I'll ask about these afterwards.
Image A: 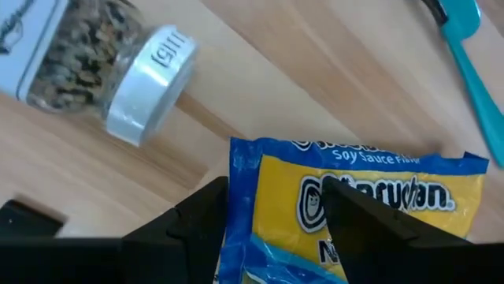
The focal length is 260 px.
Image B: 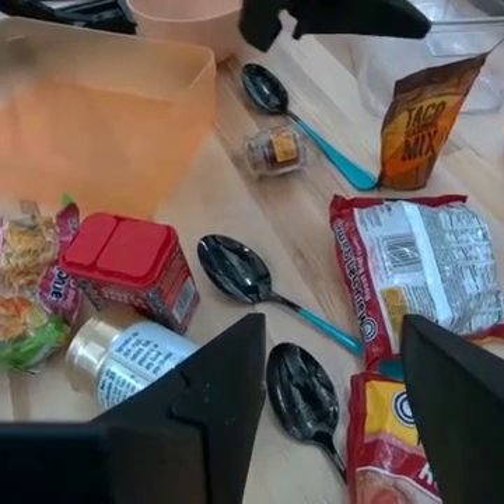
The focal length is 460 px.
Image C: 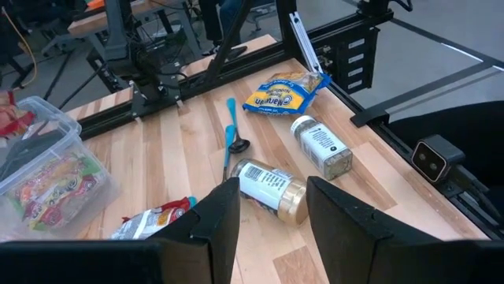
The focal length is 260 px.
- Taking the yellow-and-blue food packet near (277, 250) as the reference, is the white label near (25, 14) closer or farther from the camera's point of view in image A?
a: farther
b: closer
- b: closer
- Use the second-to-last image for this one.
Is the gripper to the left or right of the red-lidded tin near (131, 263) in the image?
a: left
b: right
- b: right
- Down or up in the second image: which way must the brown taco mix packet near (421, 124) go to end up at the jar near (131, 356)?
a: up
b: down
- b: down
